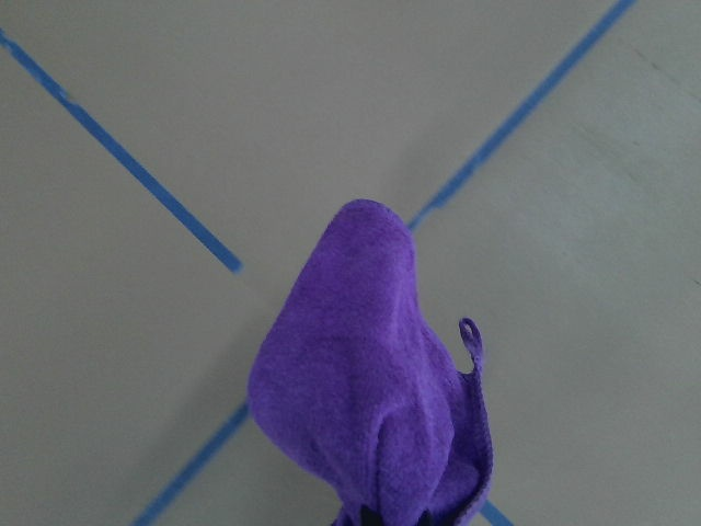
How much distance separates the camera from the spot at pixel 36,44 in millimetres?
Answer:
~404 millimetres.
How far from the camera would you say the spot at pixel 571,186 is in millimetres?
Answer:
~367 millimetres.
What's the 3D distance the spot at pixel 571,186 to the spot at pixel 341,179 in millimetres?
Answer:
~167 millimetres.
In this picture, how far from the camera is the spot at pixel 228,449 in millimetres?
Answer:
~347 millimetres.
